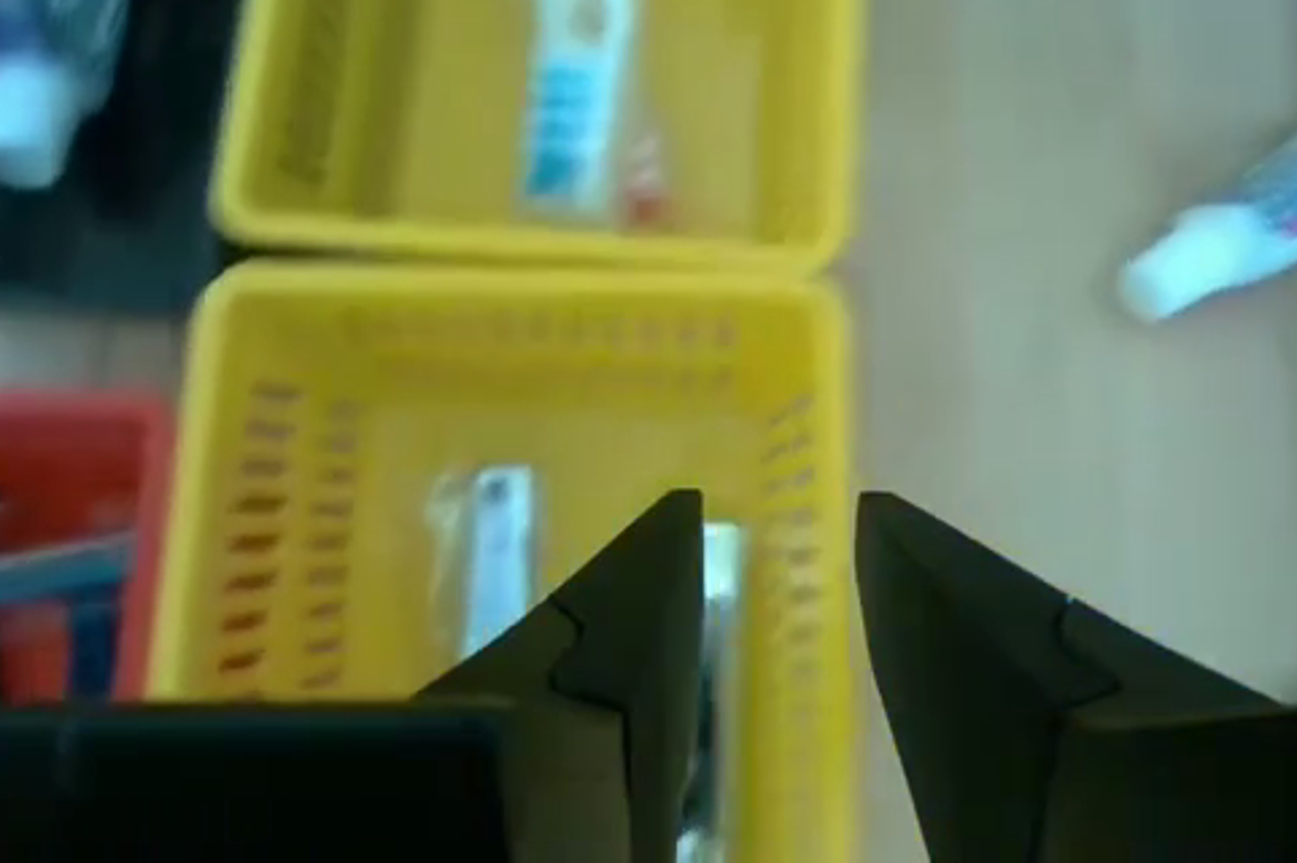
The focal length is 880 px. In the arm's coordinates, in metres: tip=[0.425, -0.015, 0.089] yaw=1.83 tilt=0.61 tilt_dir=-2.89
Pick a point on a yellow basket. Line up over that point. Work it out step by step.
Yellow basket: pixel (370, 165)
Spot straight below the gripper: (752, 573)
Offset right in the image: about -0.086 m
Offset up in the image: about 0.089 m
Image right, in the arm's axes = (cos(yaw), sin(yaw)) = (cos(1.83), sin(1.83)) = (-0.256, 0.967)
Image up, in the arm's axes = (-sin(yaw), cos(yaw)) = (-0.967, -0.256)
Move = offset right * image right + offset up * image up = -0.086 * (-0.256, 0.967) + 0.089 * (-0.967, -0.256) = (-0.064, -0.106) m
New position = tip + move = (0.425, -0.015) + (-0.064, -0.106) = (0.361, -0.121) m
Distance to move = sqrt((-0.064)^2 + (-0.106)^2) = 0.124 m
Lined up already (within 0.02 m)? 0.124 >= 0.02, so no
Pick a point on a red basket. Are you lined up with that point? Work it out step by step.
Red basket: pixel (66, 454)
Spot straight below the gripper: (752, 573)
Offset right in the image: about -0.132 m
Offset up in the image: about 0.021 m
Image right, in the arm's axes = (cos(yaw), sin(yaw)) = (cos(1.83), sin(1.83)) = (-0.256, 0.967)
Image up, in the arm's axes = (-sin(yaw), cos(yaw)) = (-0.967, -0.256)
Move = offset right * image right + offset up * image up = -0.132 * (-0.256, 0.967) + 0.021 * (-0.967, -0.256) = (0.013, -0.133) m
New position = tip + move = (0.425, -0.015) + (0.013, -0.133) = (0.438, -0.148) m
Distance to move = sqrt(0.013^2 + (-0.133)^2) = 0.134 m
Lined up (within 0.02 m)? 0.134 >= 0.02, so no
